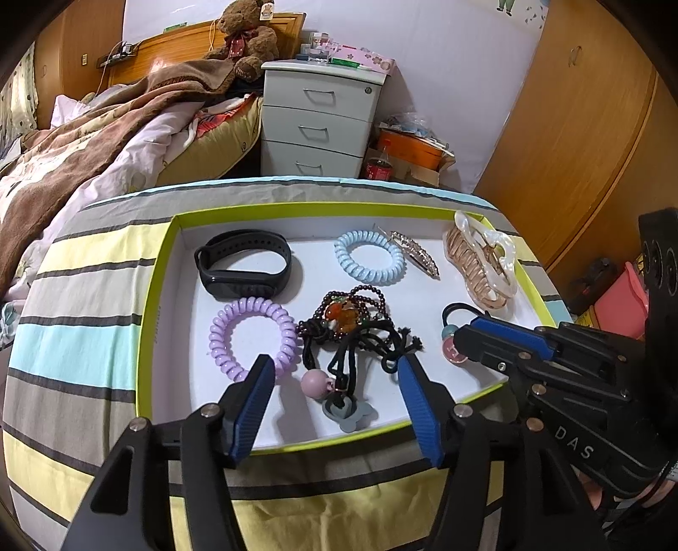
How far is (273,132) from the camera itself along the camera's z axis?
79.2 cm

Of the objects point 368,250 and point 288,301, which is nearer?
point 288,301

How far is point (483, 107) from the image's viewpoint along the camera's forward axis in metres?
0.870

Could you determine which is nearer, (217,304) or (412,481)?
(412,481)

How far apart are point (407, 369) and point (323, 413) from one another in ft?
0.173

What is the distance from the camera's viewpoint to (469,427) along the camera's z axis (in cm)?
6.7

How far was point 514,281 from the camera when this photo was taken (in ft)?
0.577

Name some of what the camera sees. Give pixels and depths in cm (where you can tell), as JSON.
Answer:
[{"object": "striped cloth", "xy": [76, 305]}, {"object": "purple coil", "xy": [252, 335], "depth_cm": 14.7}, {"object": "lime-rimmed white tray", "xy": [158, 271], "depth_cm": 12.9}]

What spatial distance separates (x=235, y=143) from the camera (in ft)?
2.307

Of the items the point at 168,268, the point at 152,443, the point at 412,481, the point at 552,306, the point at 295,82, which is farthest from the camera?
the point at 295,82

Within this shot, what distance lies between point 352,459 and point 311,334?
2.88 inches

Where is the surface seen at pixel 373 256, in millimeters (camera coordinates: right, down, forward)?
(31, -28, 205)

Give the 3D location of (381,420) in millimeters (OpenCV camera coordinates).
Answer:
(25, 71, 130)

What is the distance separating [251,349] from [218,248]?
7.4 cm

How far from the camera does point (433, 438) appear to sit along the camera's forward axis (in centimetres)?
7.0

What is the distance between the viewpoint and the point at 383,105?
1.003 meters

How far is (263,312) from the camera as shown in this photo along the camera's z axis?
0.498 ft

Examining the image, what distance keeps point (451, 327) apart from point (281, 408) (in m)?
0.119
